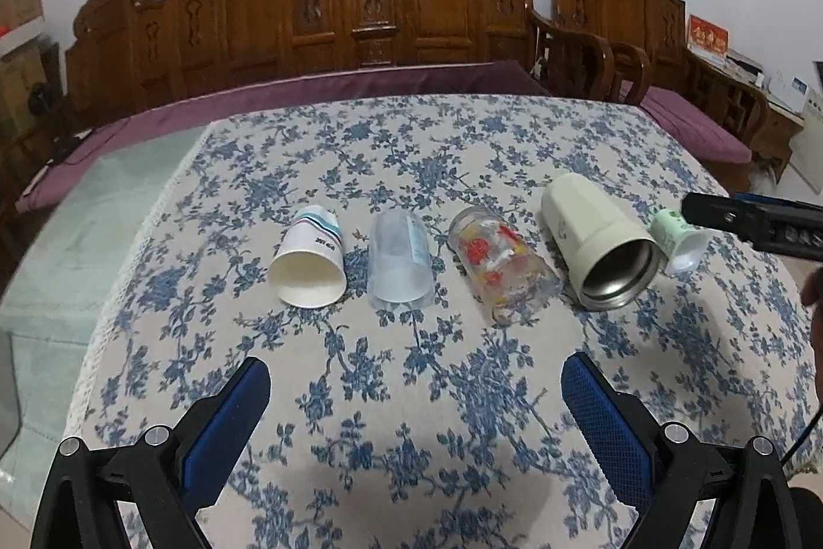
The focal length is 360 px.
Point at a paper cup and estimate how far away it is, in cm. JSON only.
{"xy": [306, 271], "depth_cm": 30.6}
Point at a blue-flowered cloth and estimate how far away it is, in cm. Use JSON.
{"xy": [417, 468], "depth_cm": 23.0}
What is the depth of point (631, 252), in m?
0.316
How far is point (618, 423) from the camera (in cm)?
7.5
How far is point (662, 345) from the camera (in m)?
0.290
